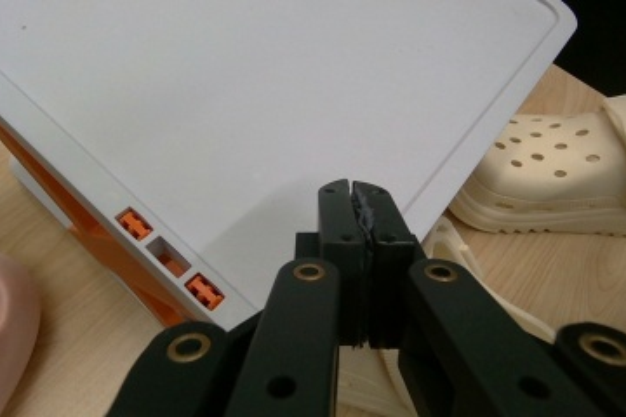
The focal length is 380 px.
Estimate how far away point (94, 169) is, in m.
0.10
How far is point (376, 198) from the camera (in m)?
0.09
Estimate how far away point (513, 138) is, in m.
0.31
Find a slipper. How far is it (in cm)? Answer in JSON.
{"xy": [578, 174], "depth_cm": 29.2}
